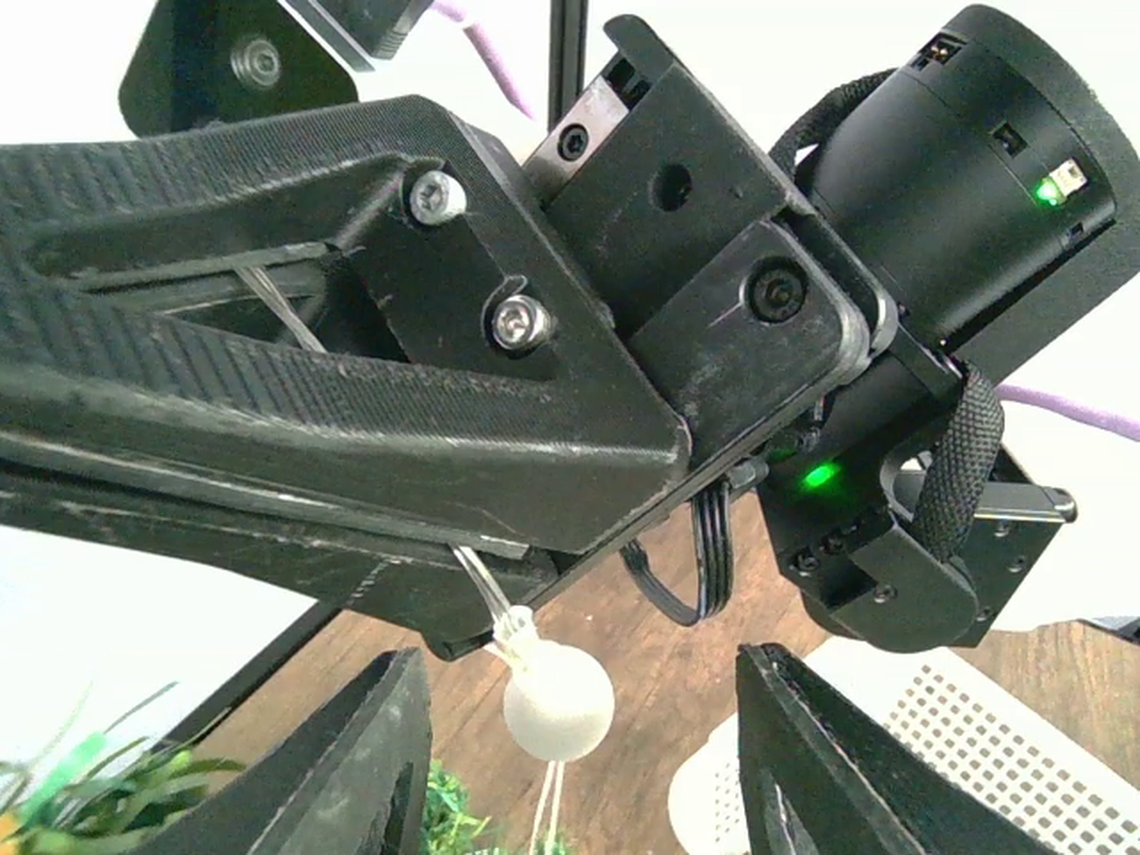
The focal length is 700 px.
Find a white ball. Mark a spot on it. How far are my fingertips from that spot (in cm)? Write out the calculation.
Where the fingertips would meet: at (581, 687), depth ≈ 9.5 cm
White ball: at (560, 695), depth ≈ 9.7 cm
Ahead = object depth - fingertip depth = 9.7 - 9.5 = 0.2 cm
Right of the fingertips ≈ -0.3 cm
Down from the fingertips ≈ 0.2 cm
Distance = √(ahead² + right² + down²) = √(0.2² + (-0.3)² + 0.2²) = 0.4 cm
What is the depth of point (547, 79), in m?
0.744
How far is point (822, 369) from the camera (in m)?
0.082
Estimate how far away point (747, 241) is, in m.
0.085
